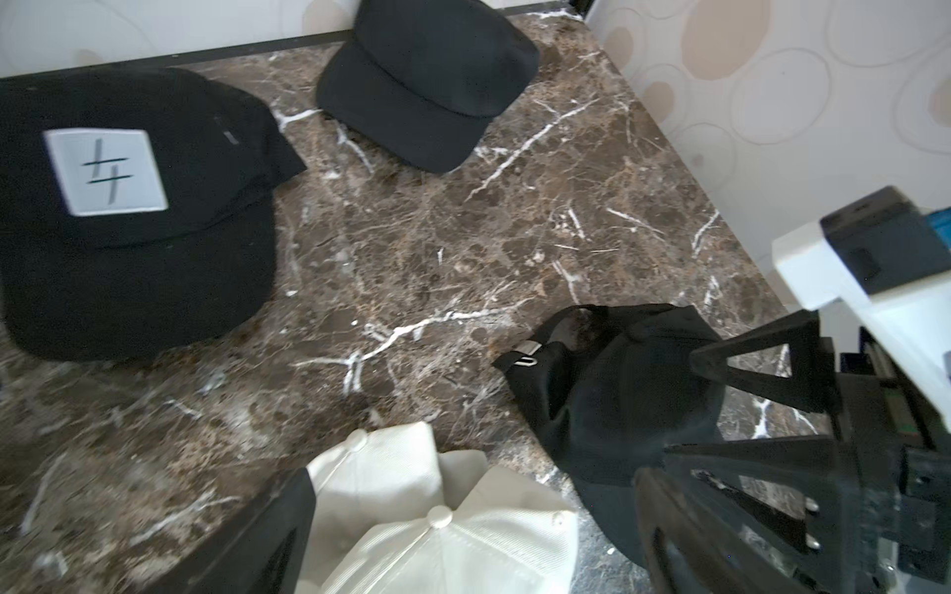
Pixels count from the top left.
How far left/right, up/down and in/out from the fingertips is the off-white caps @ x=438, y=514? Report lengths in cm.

1.9 centimeters to the left, 10.4 centimeters down, 5.6 centimeters forward

